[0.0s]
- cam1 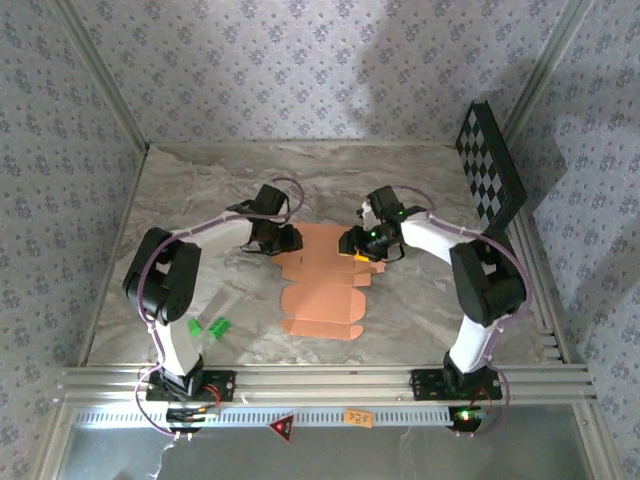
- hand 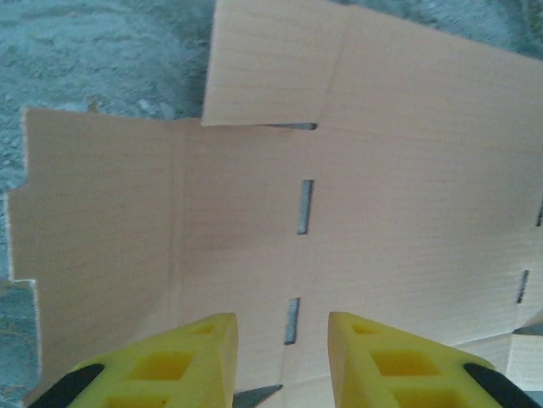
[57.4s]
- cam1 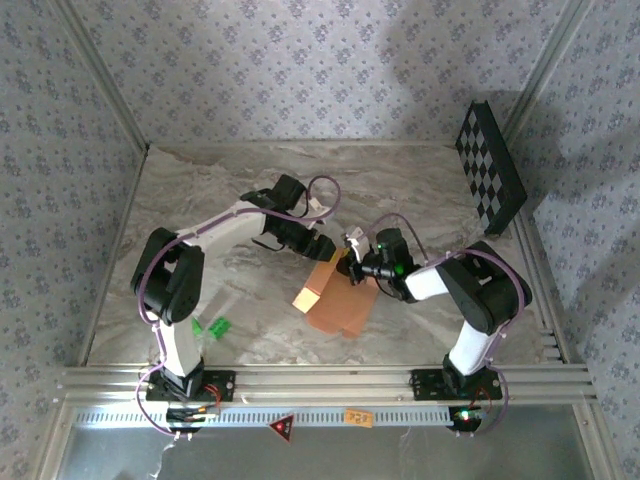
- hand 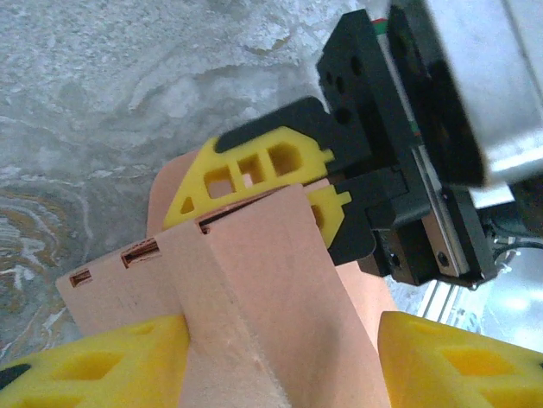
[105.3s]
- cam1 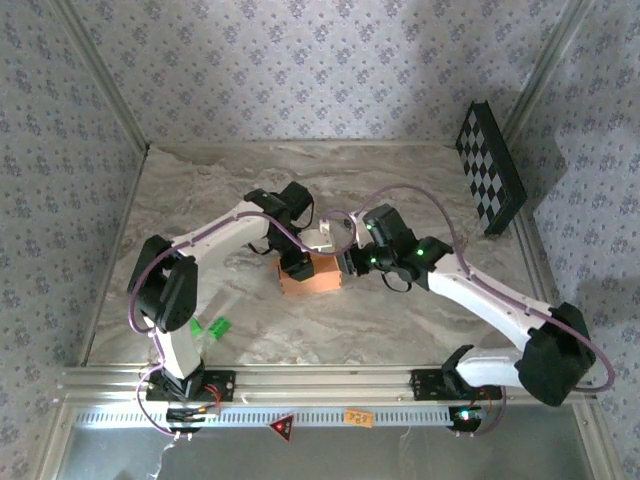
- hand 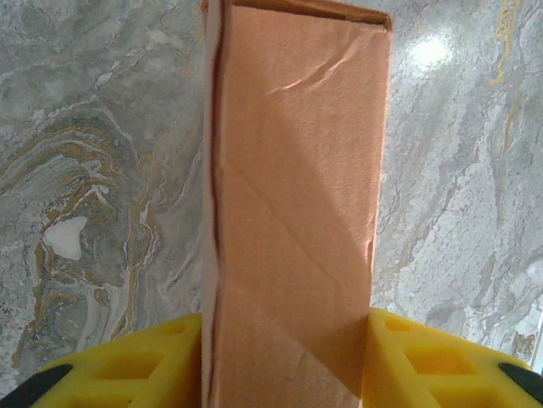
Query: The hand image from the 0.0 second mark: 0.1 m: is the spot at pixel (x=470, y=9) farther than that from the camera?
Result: Yes.
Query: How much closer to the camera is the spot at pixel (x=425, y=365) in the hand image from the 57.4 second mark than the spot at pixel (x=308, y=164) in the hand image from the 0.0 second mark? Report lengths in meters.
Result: 0.057 m.
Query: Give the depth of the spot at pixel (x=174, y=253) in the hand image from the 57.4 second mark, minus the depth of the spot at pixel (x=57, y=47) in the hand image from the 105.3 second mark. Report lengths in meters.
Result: -0.075 m.
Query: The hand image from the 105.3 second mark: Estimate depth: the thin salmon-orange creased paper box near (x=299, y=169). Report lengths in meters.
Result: 0.074 m.
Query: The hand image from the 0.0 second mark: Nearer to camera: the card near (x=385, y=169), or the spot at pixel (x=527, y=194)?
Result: The card near (x=385, y=169).
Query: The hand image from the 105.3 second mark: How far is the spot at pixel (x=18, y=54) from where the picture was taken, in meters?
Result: 0.150 m.
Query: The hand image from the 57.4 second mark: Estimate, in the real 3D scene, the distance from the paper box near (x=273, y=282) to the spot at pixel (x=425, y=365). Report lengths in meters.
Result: 0.038 m.
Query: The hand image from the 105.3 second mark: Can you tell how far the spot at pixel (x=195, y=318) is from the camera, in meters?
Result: 0.085 m.
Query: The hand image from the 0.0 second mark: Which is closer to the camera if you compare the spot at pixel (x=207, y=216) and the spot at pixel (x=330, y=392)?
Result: The spot at pixel (x=207, y=216).
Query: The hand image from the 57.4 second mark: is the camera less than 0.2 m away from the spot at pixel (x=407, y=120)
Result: Yes.
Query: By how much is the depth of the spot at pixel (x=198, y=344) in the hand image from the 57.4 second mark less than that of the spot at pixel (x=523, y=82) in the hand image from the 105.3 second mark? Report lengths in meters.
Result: 0.107 m.
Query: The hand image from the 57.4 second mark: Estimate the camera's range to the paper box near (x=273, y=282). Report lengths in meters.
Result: 0.085 m.
